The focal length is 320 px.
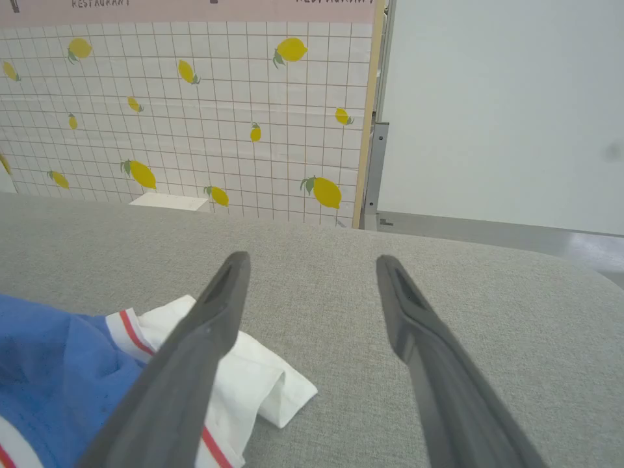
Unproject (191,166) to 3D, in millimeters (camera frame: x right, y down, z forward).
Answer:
(-362, -204, 954)

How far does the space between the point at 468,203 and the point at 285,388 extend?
100.3cm

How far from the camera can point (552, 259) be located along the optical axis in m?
0.380

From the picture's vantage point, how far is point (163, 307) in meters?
0.245

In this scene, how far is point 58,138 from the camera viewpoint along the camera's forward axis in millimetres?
985

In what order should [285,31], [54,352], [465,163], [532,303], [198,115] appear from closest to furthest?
[54,352] → [532,303] → [285,31] → [198,115] → [465,163]

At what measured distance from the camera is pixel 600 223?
1.003 m

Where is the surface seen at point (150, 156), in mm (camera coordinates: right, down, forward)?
(-493, -237, 961)

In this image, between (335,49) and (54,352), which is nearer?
(54,352)

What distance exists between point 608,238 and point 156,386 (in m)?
1.379

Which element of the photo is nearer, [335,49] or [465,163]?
[335,49]

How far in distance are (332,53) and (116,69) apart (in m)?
0.592

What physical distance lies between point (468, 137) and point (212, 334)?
1033mm

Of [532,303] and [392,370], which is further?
[532,303]

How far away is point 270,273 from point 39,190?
4.014 ft

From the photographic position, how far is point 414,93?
0.908 meters

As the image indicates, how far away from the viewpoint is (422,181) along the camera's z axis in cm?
103.2

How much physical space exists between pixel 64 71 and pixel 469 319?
3.815 ft

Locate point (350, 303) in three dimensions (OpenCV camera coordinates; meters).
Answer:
(0.034, 0.062, 0.288)

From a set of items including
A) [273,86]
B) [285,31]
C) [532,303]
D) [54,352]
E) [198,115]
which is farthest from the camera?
[198,115]

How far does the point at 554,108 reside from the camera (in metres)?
0.868

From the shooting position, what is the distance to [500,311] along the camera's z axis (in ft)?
0.943

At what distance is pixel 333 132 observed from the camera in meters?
0.833
